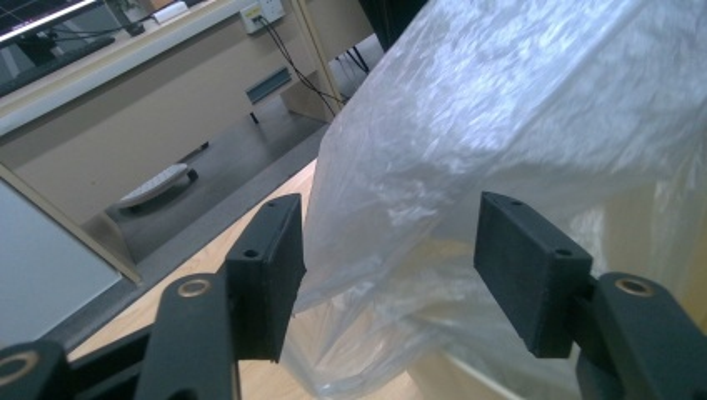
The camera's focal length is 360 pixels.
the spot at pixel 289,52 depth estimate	1.5 m
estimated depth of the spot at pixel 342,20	1.6 m
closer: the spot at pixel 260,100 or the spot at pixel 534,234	The spot at pixel 534,234
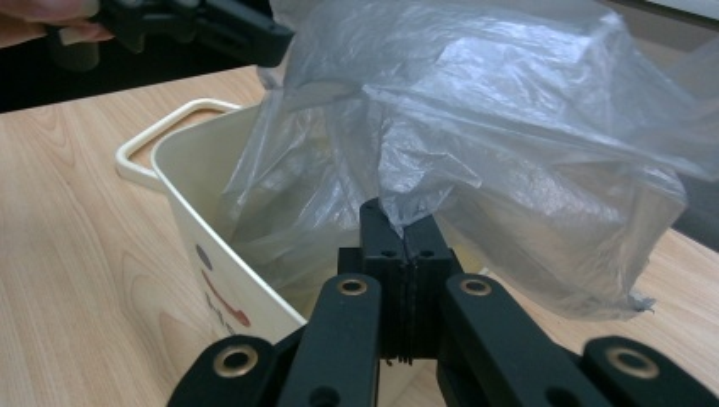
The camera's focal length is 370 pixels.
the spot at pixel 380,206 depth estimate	0.1 m
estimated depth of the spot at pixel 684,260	0.4 m
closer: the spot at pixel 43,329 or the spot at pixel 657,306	The spot at pixel 43,329
